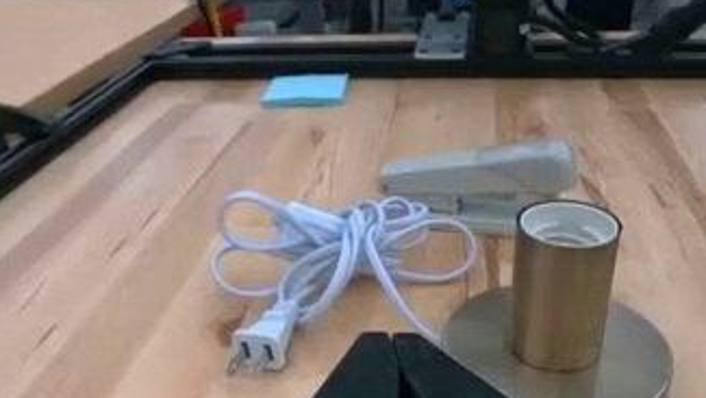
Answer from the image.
Estimate the true distance between the spot at (485,35) and the spot at (502,272).
A. 0.36 m
B. 0.04 m
C. 0.17 m
D. 0.08 m
-> A.
how far is it the spot at (331,125) to the spot at (385,135)
A. 0.05 m
B. 0.01 m
C. 0.03 m
-> A.
Of the two, the spot at (485,35) and the spot at (331,314), which is closest to the camera?
A. the spot at (485,35)
B. the spot at (331,314)
-> B.
Please identify which of the spot at (502,272) and the spot at (385,135) is nearest the camera.
A. the spot at (385,135)
B. the spot at (502,272)
-> B.
Is the camera more than 1 m away from the spot at (602,48)?
A. No
B. Yes
-> A.
Need depth of the spot at (331,125) from the camera.
A. 0.59 m
B. 1.09 m
-> A.
Depth reading at the spot at (120,68)?
A. 0.51 m
B. 0.21 m
C. 0.79 m
D. 0.33 m
-> C.
